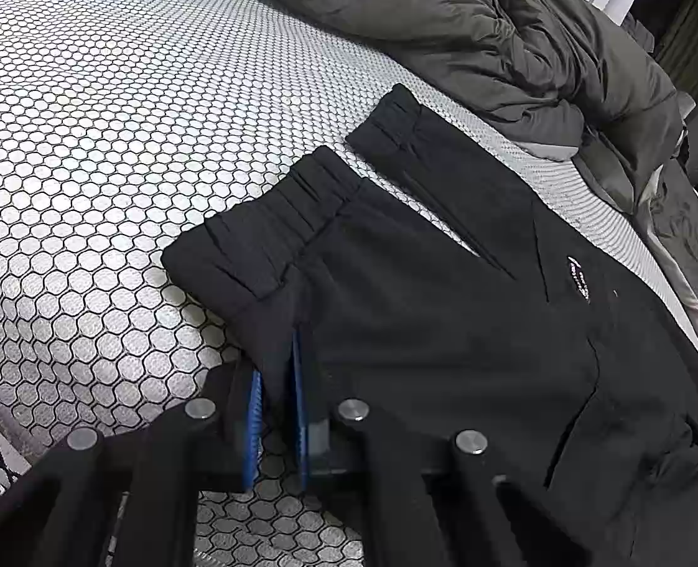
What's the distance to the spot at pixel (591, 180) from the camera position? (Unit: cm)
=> 67.3 centimeters.
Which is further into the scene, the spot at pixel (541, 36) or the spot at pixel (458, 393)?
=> The spot at pixel (541, 36).
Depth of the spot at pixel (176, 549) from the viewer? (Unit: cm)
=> 4.4 centimeters.
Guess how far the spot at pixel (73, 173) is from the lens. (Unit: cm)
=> 14.9 centimeters.
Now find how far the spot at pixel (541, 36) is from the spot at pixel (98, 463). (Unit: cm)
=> 90.4 centimeters.
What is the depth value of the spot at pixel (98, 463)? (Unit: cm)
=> 5.8 centimeters.
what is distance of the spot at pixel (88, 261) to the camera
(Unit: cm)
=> 13.4 centimeters.
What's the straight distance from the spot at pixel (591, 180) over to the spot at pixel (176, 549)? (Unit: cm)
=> 87.0 centimeters.
